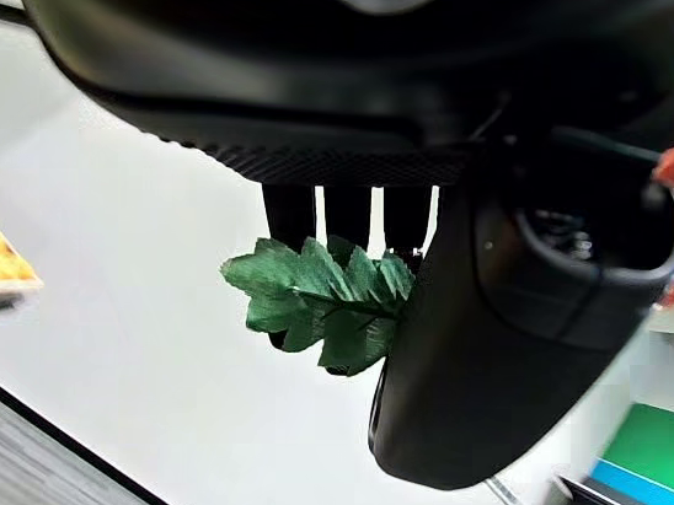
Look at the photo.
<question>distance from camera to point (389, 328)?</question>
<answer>about 4.0 in</answer>
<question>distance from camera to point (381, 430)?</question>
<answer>about 3.6 in</answer>
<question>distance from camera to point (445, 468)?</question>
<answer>about 3.2 in</answer>
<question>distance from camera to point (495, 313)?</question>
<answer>about 2.3 in</answer>
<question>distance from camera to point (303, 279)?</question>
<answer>about 4.3 in</answer>
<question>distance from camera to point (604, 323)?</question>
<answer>about 2.1 in</answer>
